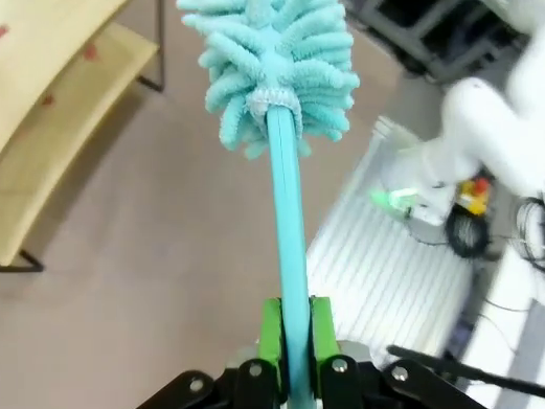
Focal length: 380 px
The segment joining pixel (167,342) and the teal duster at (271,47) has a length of 23 in.
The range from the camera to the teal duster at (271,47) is 5 in.
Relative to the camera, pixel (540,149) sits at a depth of 22 in.
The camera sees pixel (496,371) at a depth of 32 in.
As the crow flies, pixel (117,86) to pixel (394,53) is 77 in.
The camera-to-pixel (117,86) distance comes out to 20 in.
